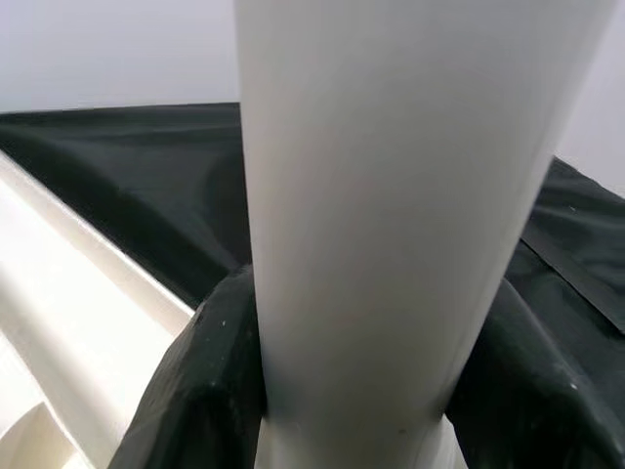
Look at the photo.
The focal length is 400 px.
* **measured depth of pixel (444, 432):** 2.8 inches
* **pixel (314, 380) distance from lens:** 2.4 inches
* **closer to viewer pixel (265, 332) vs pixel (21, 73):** pixel (265, 332)
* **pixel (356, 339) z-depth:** 2.2 inches
